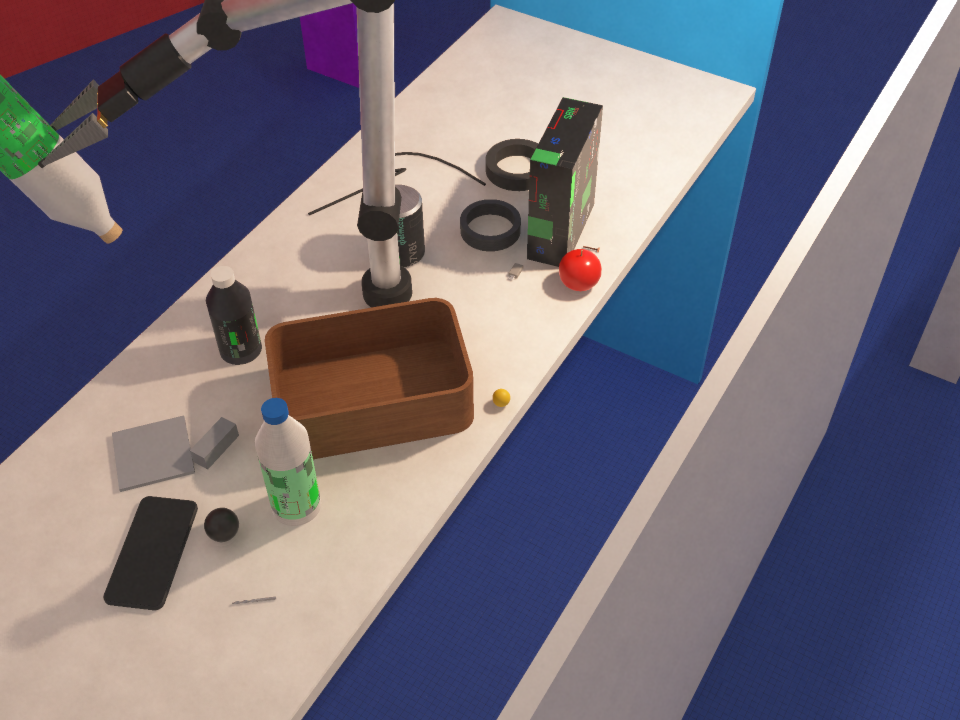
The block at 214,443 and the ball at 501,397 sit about 0.39 m from each other.
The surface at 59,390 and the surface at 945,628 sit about 2.01 m from each other.
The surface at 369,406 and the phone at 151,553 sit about 0.32 m from each other.
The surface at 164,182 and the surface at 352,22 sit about 0.71 m from each other.
